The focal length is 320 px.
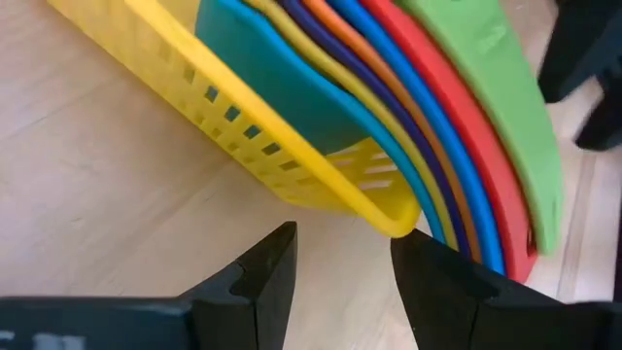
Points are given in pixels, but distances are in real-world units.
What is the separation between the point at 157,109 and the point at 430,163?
0.318 ft

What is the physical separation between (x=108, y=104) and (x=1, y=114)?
0.089 ft

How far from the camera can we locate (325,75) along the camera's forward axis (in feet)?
0.298

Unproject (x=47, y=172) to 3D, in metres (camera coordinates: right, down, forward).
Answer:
(-0.081, -0.002, 0.095)

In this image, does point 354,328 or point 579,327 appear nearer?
point 579,327

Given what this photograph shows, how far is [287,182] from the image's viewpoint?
0.120 meters

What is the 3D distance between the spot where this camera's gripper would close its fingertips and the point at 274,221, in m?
0.034

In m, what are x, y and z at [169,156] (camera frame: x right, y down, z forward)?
(-0.053, -0.008, 0.114)

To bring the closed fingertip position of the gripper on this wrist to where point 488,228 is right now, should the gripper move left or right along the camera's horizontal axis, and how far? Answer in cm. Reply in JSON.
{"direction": "right", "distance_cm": 4.3}

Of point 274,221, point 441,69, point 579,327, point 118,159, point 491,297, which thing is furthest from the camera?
point 274,221

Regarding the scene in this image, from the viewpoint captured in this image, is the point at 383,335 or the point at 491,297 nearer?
the point at 491,297

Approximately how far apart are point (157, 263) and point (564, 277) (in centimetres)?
30.4

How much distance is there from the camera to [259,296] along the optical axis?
0.197 ft

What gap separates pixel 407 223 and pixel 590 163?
361 millimetres

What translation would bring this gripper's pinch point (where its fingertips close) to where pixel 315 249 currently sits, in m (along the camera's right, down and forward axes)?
(-0.009, 0.012, 0.030)

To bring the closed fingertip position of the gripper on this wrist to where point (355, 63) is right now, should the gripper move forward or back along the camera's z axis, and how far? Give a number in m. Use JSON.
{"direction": "back", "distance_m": 0.024}

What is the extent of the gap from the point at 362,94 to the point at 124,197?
8.4cm

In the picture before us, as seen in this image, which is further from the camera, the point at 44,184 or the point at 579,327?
the point at 44,184

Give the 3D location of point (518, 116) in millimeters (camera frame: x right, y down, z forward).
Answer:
(60, -18, 91)

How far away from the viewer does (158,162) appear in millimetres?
112

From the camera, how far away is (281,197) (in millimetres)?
134

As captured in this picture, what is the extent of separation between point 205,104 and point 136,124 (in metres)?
0.028

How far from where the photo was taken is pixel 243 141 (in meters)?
0.113

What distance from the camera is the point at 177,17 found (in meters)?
0.126

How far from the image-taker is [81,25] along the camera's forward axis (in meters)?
0.104

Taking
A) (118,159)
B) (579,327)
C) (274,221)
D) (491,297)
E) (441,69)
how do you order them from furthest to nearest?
(274,221), (118,159), (441,69), (491,297), (579,327)

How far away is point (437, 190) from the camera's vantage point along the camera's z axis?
0.319 ft
